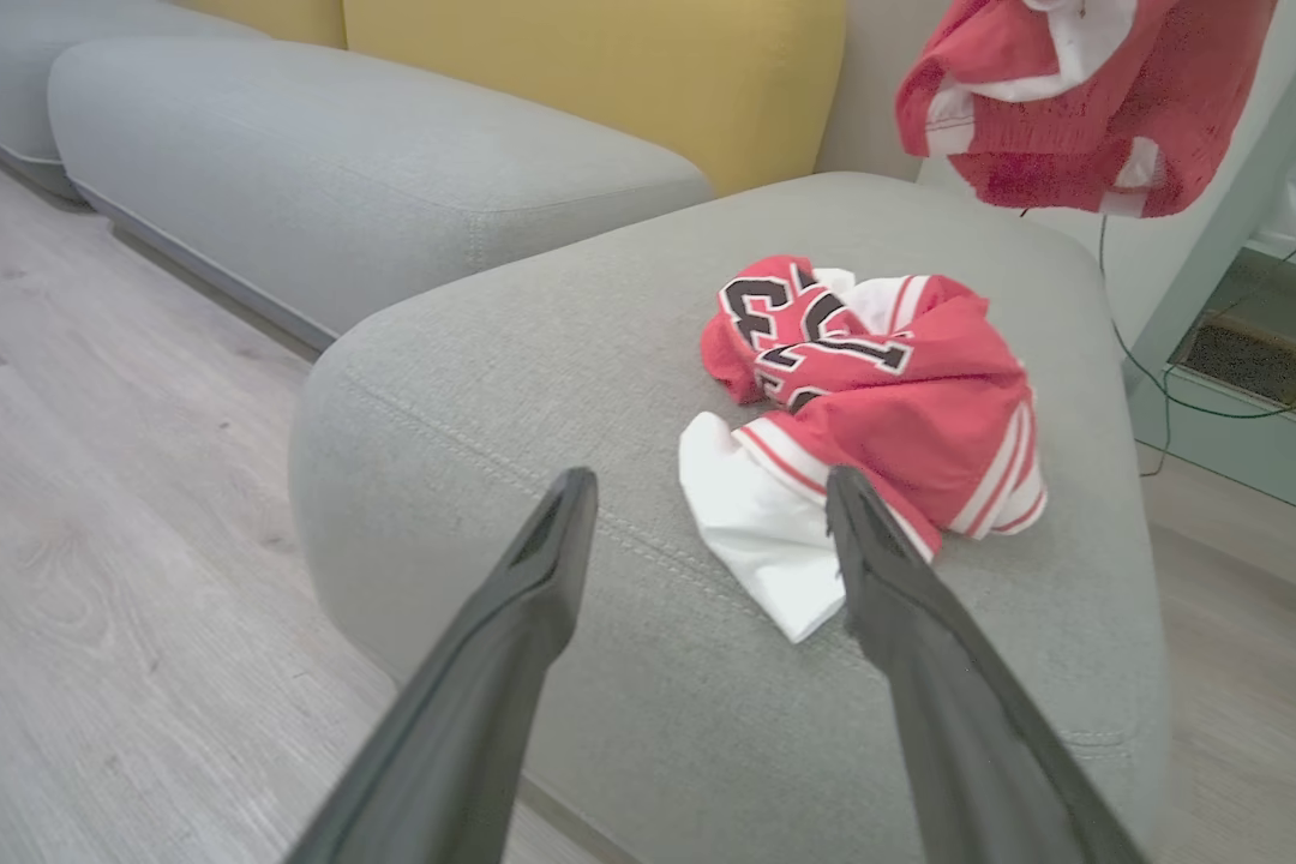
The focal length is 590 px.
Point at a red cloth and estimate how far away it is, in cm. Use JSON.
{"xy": [882, 364], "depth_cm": 25.3}
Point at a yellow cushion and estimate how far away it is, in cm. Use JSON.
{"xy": [701, 73], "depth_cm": 98.4}
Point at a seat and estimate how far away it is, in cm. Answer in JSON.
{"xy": [717, 751], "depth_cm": 27.9}
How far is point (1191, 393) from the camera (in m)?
1.164
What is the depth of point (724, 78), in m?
0.969
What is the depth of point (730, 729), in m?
0.273
